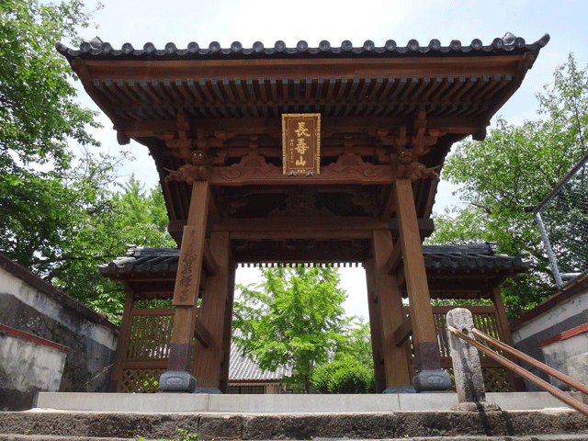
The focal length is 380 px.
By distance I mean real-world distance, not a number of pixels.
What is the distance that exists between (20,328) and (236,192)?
4221 millimetres

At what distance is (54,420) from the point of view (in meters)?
3.50

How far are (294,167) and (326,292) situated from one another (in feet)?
38.7

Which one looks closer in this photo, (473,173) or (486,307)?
(486,307)

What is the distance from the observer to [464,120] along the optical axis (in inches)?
247

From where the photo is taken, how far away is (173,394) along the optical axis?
13.4ft

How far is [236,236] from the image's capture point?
779cm

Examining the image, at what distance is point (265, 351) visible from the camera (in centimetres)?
1630

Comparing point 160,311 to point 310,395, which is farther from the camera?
point 160,311

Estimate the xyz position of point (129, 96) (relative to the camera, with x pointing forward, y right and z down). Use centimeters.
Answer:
(568, -245, -184)

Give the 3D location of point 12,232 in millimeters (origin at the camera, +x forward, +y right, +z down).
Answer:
(12961, -9554, 421)

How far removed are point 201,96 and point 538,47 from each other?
186 inches

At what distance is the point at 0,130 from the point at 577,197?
48.2 ft

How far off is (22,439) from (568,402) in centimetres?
413

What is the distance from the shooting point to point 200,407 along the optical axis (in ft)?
13.1

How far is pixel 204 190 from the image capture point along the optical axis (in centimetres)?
615

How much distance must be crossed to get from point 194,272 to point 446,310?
540 cm

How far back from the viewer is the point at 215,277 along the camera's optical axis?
23.2ft

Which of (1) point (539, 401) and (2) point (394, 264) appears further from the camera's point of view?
(2) point (394, 264)

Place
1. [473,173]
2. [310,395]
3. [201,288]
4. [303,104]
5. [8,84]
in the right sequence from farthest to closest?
[473,173] > [8,84] > [201,288] > [303,104] > [310,395]

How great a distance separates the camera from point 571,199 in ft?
22.8

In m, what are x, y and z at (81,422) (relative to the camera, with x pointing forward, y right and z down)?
(3.45, -1.92, 1.82)

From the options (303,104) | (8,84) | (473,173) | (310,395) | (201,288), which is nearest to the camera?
(310,395)
